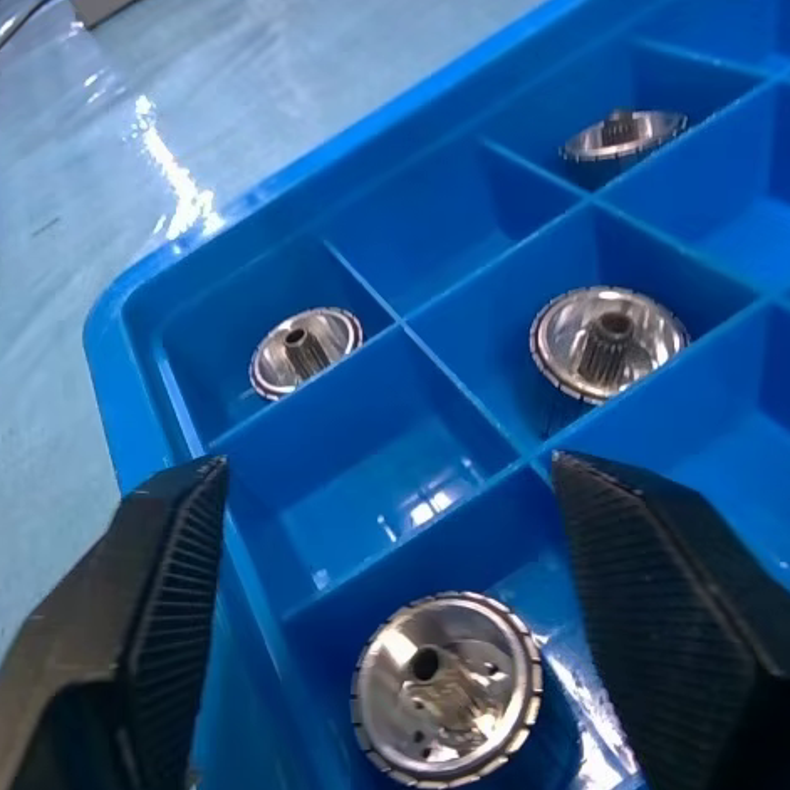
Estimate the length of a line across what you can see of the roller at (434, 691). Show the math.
Actual size ≈ 3.3 cm
Opposite edges: (353, 691), (542, 691)
Apparent size = 542 - 353 = 189 px
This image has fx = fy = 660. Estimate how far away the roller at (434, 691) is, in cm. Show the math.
Distance = focal length · actual size / apparent size = 660 · 3.3 / 189 = 11.5 cm
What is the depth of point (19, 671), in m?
0.062
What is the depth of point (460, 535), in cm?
13.2
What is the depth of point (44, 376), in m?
0.275
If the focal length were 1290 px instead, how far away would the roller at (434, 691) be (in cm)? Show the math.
Distance = focal length · actual size / apparent size = 1290 · 3.3 / 189 = 22.5 cm
